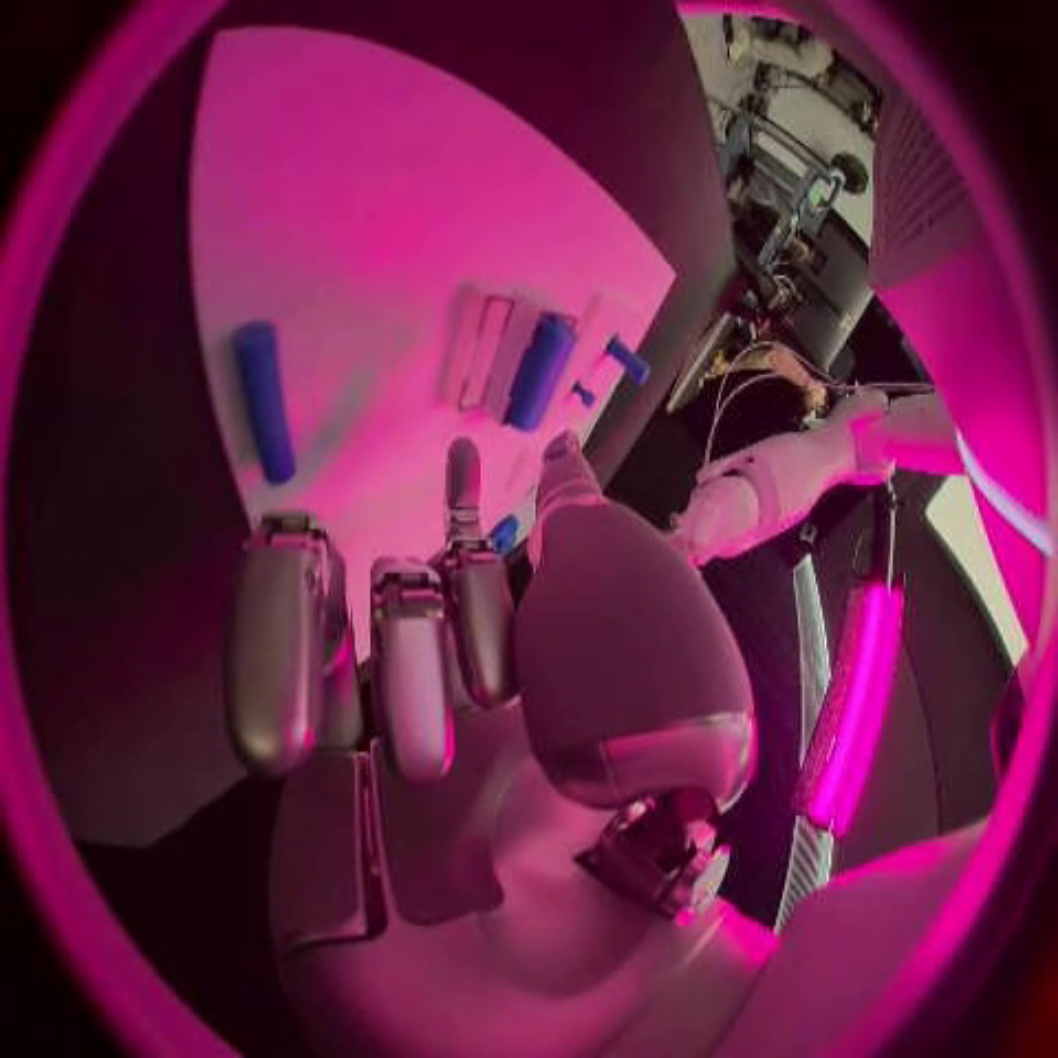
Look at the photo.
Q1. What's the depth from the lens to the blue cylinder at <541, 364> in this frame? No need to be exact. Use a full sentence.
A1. In this image, the depth of the blue cylinder at <541, 364> is roughly 0.16 m.

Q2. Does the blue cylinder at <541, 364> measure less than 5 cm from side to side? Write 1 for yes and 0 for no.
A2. 1

